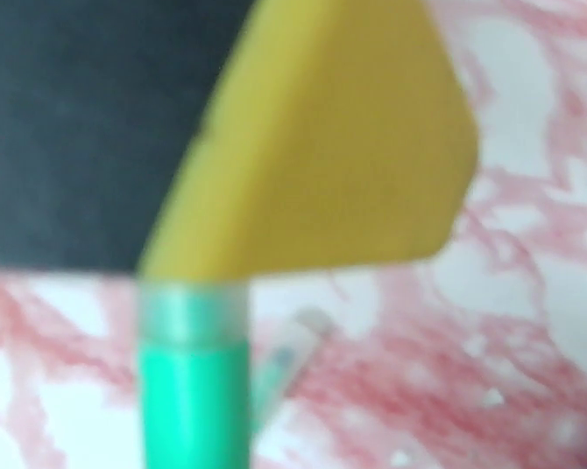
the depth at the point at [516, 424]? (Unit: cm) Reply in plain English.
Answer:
The distance from the camera to the point at [516, 424] comes out to 17.7 cm.
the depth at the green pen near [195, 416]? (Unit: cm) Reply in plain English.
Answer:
The distance from the camera to the green pen near [195, 416] comes out to 6.5 cm.
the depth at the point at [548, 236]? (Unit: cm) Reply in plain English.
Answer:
The distance from the camera to the point at [548, 236] comes out to 19.8 cm.
